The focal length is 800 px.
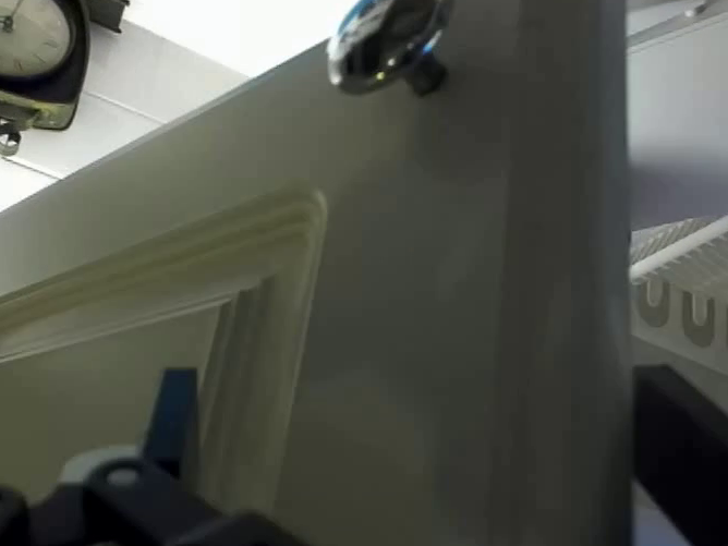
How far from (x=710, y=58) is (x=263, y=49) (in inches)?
19.43

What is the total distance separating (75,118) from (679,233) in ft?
2.250

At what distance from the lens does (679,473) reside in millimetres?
146

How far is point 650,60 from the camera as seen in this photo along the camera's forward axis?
605mm

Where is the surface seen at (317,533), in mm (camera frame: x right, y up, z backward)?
(-9, -52, -157)

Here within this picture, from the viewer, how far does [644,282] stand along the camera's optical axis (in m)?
1.049

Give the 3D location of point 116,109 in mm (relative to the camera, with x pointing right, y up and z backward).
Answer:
(-273, 180, -858)

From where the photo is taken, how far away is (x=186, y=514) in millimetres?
103

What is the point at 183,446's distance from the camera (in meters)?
0.126

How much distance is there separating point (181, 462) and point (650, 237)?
95.0 cm

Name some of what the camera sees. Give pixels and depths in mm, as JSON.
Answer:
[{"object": "clock", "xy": [4, 24], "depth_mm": 773}]

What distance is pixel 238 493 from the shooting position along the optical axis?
175mm

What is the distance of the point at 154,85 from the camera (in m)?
0.893

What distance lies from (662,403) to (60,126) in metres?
0.768

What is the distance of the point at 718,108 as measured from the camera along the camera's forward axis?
63.6 cm
